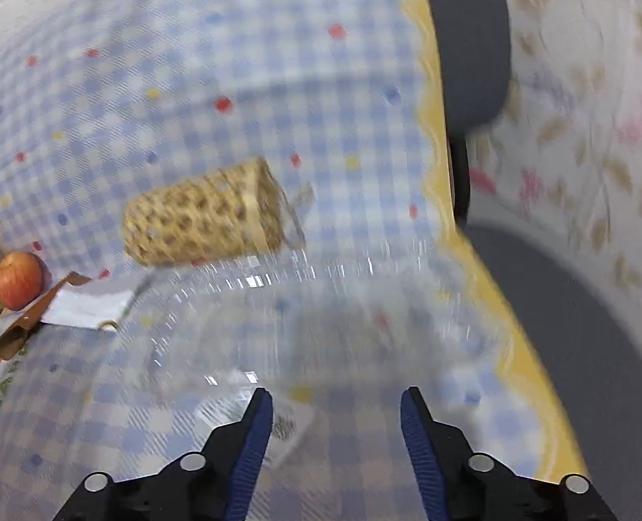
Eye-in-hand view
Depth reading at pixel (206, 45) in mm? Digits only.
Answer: 268
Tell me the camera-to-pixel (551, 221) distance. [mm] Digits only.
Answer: 400
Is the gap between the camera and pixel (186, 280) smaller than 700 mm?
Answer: yes
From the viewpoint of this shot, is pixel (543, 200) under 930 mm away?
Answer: yes
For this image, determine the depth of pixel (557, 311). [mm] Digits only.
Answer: 212
